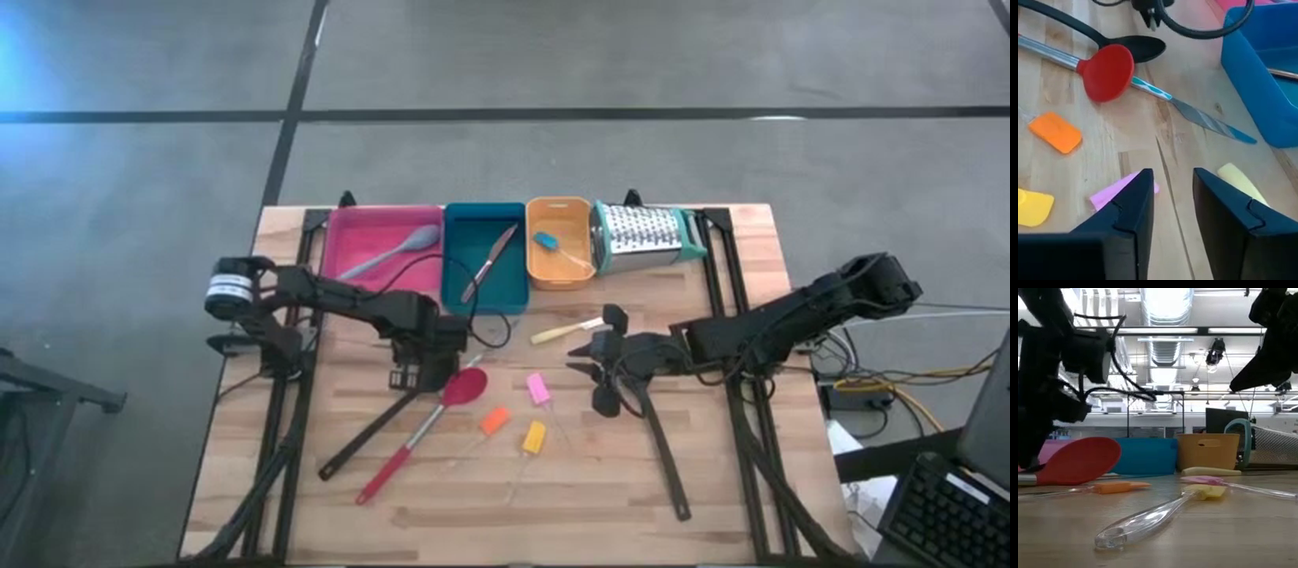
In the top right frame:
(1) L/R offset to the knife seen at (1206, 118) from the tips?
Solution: 5.0 cm to the right.
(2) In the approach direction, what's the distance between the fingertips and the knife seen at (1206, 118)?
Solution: 19.1 cm.
